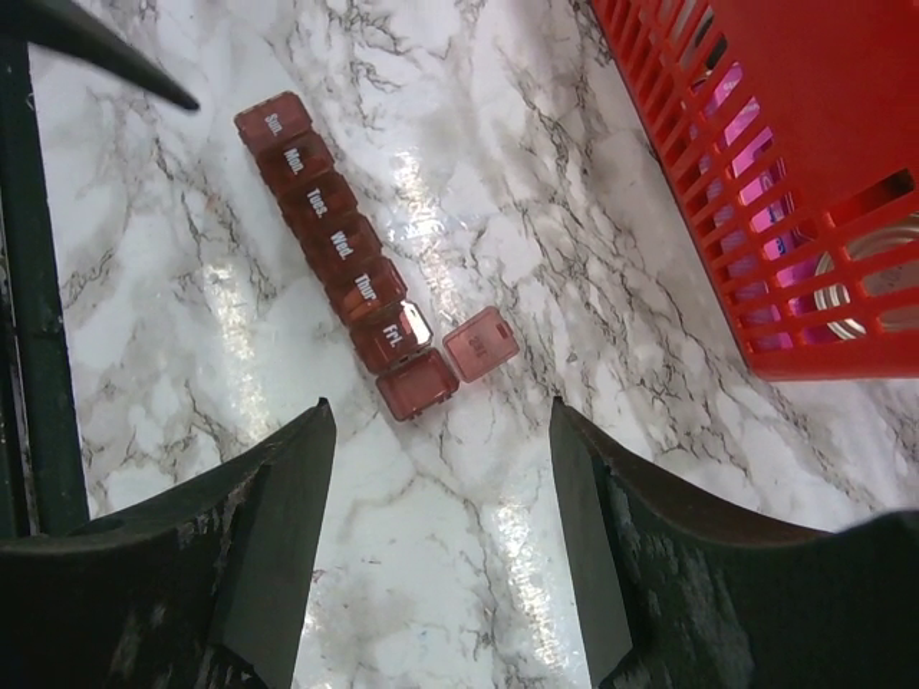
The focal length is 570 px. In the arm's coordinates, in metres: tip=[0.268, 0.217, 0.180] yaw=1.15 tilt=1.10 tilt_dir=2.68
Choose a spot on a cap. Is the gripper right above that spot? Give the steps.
Cap: pixel (422, 383)
Spot straight below the gripper: (428, 450)
Gap right in the picture ≈ -0.004 m
Gap up in the picture ≈ 0.033 m
Picture right, in the arm's axes = (cos(yaw), sin(yaw)) = (cos(1.15), sin(1.15)) = (0.408, 0.913)
Picture up, in the arm's axes = (-sin(yaw), cos(yaw)) = (-0.913, 0.408)
Move = gap right · picture right + gap up · picture up = -0.004 · (0.408, 0.913) + 0.033 · (-0.913, 0.408) = (-0.032, 0.010) m
Goal = tip + move = (0.268, 0.217) + (-0.032, 0.010) = (0.236, 0.227) m
Distance to move = √((-0.032)² + 0.010²) = 0.034 m
Lined up (within 0.02 m)? 0.034 ≥ 0.02, so no
